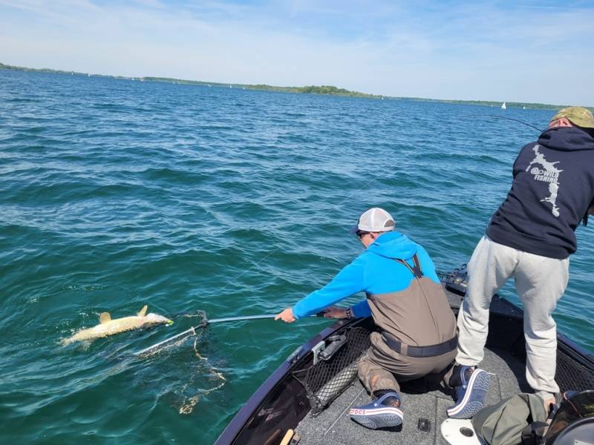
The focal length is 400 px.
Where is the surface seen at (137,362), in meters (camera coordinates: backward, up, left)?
(-6.39, -2.22, 2.52)

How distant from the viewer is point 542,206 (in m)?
3.35

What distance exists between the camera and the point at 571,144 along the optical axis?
3324 mm

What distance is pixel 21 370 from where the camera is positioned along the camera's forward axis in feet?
20.0

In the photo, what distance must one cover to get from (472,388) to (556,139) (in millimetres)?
2305

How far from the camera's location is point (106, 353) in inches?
261

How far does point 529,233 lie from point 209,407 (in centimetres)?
453

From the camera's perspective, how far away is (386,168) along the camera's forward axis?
66.8 ft

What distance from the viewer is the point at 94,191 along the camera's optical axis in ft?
44.2

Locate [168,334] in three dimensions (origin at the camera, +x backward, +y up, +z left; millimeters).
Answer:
(-7070, -1970, 2256)

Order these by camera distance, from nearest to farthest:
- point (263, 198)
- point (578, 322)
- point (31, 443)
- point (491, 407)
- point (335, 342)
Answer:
1. point (491, 407)
2. point (335, 342)
3. point (31, 443)
4. point (578, 322)
5. point (263, 198)

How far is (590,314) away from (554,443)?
7.43m

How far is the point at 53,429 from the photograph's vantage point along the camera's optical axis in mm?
5109

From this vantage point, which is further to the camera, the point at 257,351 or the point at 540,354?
the point at 257,351

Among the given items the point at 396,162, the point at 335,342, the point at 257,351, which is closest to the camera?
the point at 335,342

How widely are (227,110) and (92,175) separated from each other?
38.5 meters

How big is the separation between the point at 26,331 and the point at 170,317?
2.41 metres

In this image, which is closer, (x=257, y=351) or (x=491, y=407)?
(x=491, y=407)

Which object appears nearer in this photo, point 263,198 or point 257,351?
point 257,351

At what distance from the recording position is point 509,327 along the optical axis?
15.6 ft

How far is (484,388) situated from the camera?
147 inches

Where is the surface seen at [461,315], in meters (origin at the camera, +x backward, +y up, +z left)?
(-4.16, -0.96, -1.70)

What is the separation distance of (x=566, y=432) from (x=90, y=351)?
661 cm
